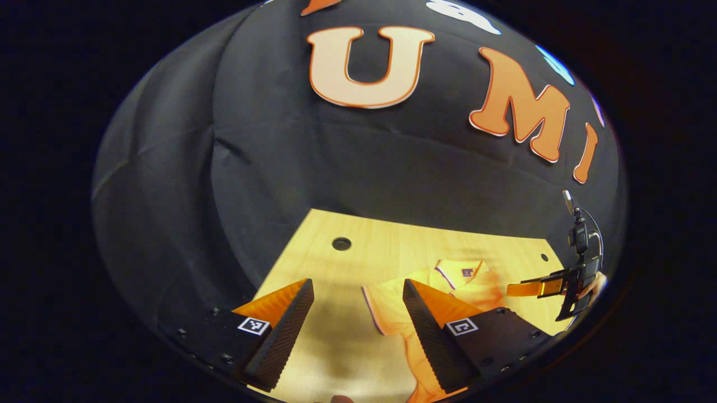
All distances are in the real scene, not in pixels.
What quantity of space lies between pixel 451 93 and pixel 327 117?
32.6 centimetres

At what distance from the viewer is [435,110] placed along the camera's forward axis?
35.1 cm

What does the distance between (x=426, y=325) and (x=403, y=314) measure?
299 millimetres

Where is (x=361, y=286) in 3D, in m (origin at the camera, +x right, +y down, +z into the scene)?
(0.005, 0.220, 0.387)

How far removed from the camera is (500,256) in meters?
0.465

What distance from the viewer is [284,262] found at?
0.431m

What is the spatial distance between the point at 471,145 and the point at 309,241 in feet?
1.814

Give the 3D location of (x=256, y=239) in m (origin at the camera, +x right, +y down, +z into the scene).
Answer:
(-0.368, 0.140, 0.556)

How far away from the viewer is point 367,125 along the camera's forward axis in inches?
16.48

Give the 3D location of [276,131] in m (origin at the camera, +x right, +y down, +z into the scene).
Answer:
(-0.231, -0.235, 0.428)

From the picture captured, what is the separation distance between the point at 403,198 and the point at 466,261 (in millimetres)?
302

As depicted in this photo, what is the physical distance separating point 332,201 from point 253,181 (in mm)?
268

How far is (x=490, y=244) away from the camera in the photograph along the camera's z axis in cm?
52.7

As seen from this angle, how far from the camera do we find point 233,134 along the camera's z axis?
372mm

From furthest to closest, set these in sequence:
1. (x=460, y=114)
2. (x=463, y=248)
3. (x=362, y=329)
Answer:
(x=463, y=248) → (x=460, y=114) → (x=362, y=329)

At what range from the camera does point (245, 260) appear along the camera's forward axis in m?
0.563

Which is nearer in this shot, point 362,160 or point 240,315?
point 240,315

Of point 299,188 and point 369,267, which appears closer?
point 369,267

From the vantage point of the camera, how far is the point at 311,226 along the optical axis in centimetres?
57.4

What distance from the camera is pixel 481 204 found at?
0.485 meters

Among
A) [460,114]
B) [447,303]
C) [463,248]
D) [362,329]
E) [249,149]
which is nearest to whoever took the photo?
[447,303]

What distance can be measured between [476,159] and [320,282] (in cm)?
54.3

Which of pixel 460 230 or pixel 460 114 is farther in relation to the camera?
pixel 460 230
